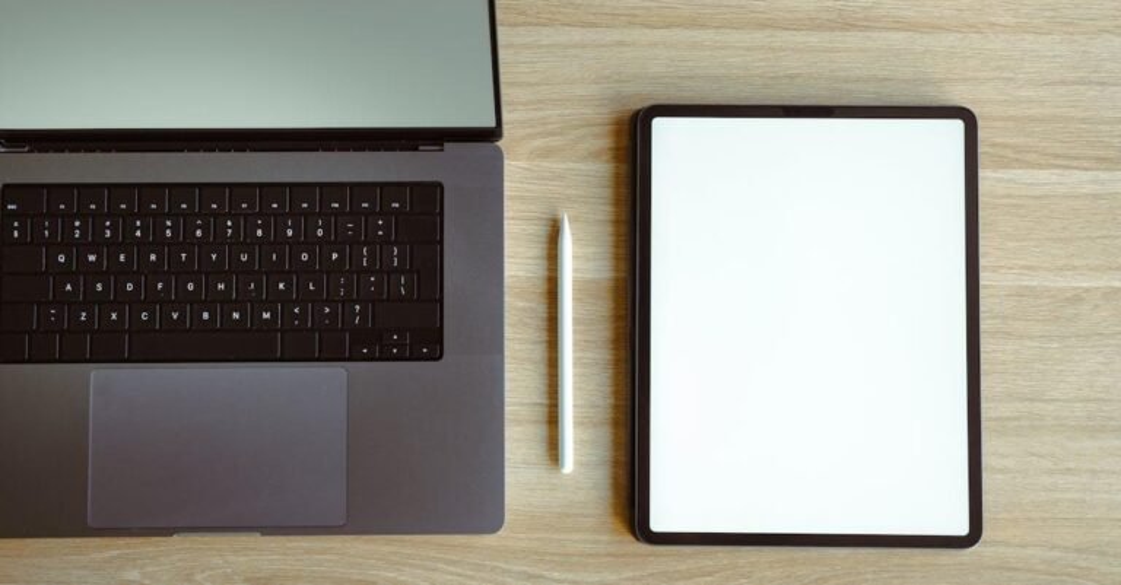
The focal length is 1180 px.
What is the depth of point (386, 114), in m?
0.753
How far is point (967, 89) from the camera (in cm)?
78.8
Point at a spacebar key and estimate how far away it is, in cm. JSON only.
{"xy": [203, 346], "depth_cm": 74.3}
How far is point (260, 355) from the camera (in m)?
0.742
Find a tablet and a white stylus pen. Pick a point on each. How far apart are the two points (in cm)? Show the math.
Tablet: at (806, 328), depth ≈ 75.7 cm
White stylus pen: at (565, 342), depth ≈ 75.7 cm
Gap in the image plane ≈ 15.5 cm
Depth gap = 75.7 − 75.7 = 0.0 cm
Total distance = √(gap in the image plane² + depth gap²) = √(15.5² + 0.0²) = 15.5 cm
